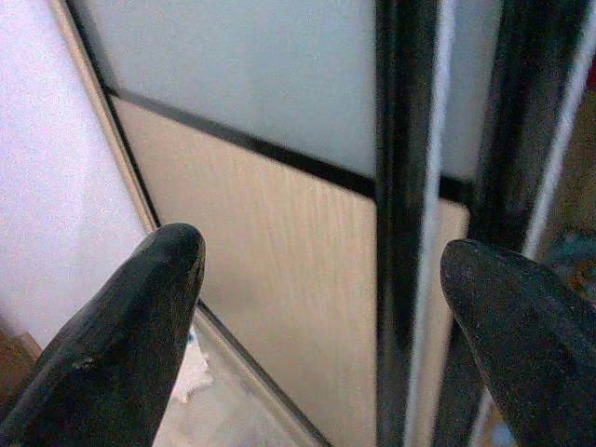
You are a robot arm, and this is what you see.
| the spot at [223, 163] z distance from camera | 50 cm. |
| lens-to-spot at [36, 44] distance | 78 cm. |
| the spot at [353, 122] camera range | 29 cm. |
